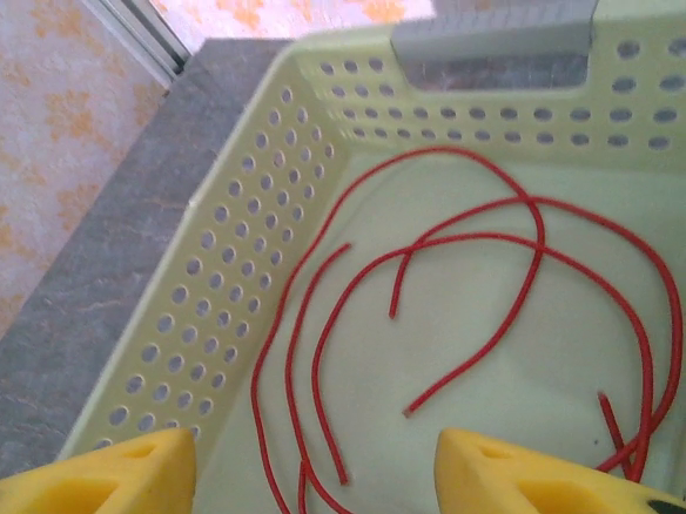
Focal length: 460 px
Is the target, the basket located at (335, 108), left or right of where the fingers are? Answer: right
Report the depth value at the basket located at (335, 108). (in mm) Answer: 258
What vertical offset, in the gripper frame, lies between the basket located at (335, 108) and the gripper's approach axis, in mm? Answer: up by 45
